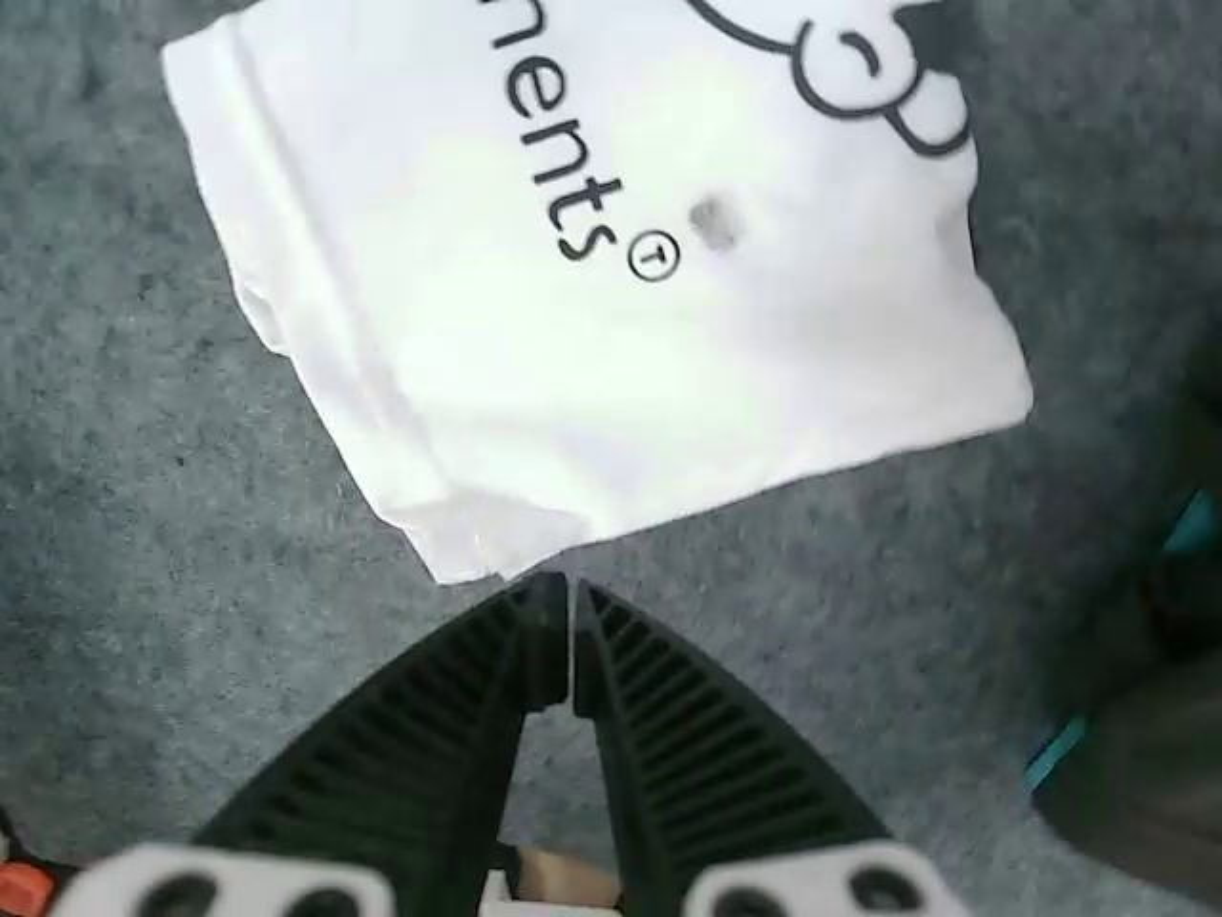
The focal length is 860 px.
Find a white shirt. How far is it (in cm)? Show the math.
Location: (573, 306)
Endpoints: (254, 330), (966, 112)
Size in the image = √((966 - 254)² + (330 - 112)²) = 745 px
True size ≈ 18.4 cm
Depth = focal length · true size / size in the image = 860 · 18.4 / 745 = 21.2 cm
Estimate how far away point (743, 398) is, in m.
0.222
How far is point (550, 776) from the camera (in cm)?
27.0
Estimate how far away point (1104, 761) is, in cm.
21.8
